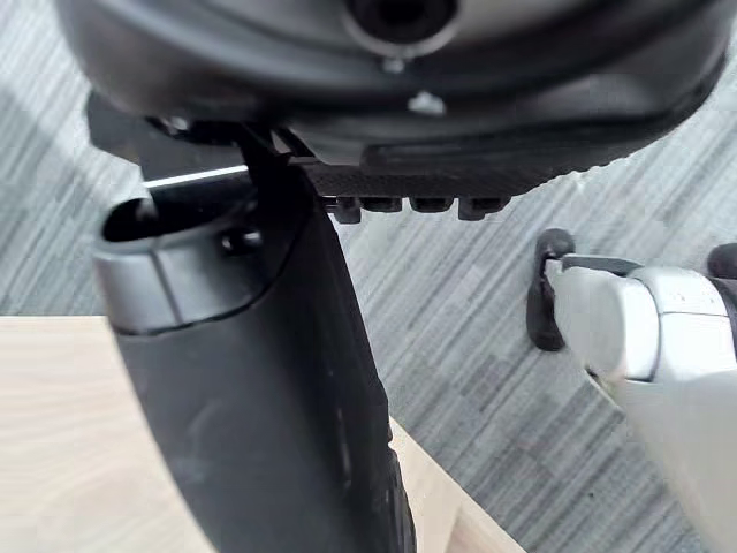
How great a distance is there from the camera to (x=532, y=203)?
60.7 centimetres

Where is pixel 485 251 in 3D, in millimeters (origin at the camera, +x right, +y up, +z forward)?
(199, 56, 633)

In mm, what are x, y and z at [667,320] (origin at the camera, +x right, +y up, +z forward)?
(189, -25, 225)

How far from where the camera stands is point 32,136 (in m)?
1.215

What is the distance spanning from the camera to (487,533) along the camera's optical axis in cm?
56.4

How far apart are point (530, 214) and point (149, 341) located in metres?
0.647

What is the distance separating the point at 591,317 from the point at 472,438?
432 mm

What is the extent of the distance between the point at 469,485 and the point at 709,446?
20.85 inches

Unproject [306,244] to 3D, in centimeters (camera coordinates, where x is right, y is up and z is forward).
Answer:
(-1.2, 0.6, 6.0)

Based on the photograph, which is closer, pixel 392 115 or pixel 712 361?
pixel 392 115

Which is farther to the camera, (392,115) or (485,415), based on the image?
(485,415)

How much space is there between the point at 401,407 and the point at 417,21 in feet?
2.276

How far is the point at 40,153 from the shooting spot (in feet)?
3.892

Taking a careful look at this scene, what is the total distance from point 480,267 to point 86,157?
4.027 ft

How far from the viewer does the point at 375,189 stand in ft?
0.300

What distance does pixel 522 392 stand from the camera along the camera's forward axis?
23.72 inches

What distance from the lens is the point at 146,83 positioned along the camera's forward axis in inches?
1.75

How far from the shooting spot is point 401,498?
0.102m

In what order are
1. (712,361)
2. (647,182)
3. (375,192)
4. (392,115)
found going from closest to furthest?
(392,115) < (375,192) < (712,361) < (647,182)

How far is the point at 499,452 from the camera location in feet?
2.005

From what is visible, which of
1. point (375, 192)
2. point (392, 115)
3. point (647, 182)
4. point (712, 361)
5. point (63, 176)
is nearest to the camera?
point (392, 115)

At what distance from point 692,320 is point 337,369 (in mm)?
262

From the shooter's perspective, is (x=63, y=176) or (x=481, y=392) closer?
(x=481, y=392)
